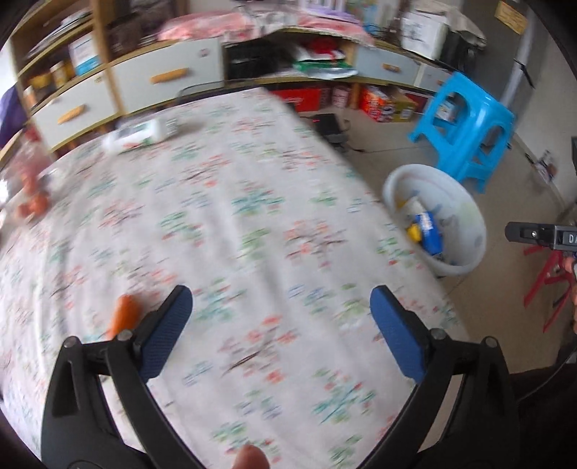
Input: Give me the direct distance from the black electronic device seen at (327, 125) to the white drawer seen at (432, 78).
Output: 37.0 inches
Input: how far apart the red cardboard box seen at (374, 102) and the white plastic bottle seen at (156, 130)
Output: 41.1 inches
